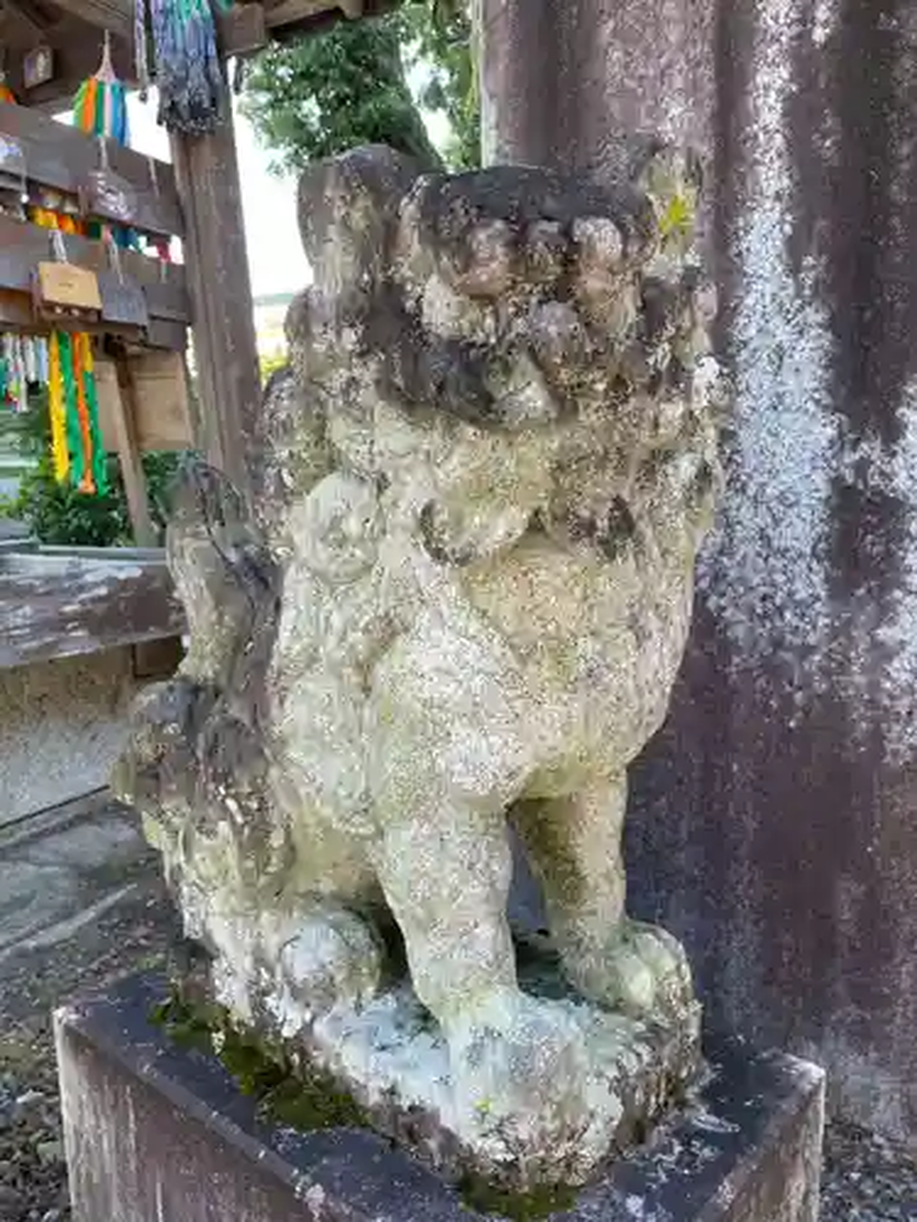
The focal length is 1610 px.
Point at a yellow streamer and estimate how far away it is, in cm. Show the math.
Location: (57, 411)
Opposite edges: (52, 333), (62, 482)
Span in pixels = sqrt((62 - 52)^2 + (482 - 333)^2) = 149 px
Real span: about 25.4 cm
Depth = focal length * real span / span in pixels = 1610 * 25.4 / 149 = 274.5 cm
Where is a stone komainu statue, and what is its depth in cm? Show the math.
Location: (453, 648)
Opposite edges: (416, 1140), (490, 172)
Span in pixels = sqrt((490 - 416)^2 + (1140 - 172)^2) = 971 px
Real span: about 77.5 cm
Depth = focal length * real span / span in pixels = 1610 * 77.5 / 971 = 128.5 cm
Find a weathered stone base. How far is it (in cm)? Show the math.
Location: (509, 1132)
Opposite edges: (289, 1049), (695, 1083)
Span in pixels = sqrt((695 - 289)^2 + (1083 - 1049)^2) = 407 px
Real span: about 33.4 cm
Depth = focal length * real span / span in pixels = 1610 * 33.4 / 407 = 132.1 cm
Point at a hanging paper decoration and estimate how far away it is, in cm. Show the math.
Location: (74, 397)
Opposite edges: (50, 208), (84, 492)
Span in pixels = sqrt((84 - 50)^2 + (492 - 208)^2) = 286 px
Real span: about 47.9 cm
Depth = focal length * real span / span in pixels = 1610 * 47.9 / 286 = 269.6 cm
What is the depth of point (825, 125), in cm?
168.5
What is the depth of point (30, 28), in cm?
308.7
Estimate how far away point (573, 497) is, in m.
1.244
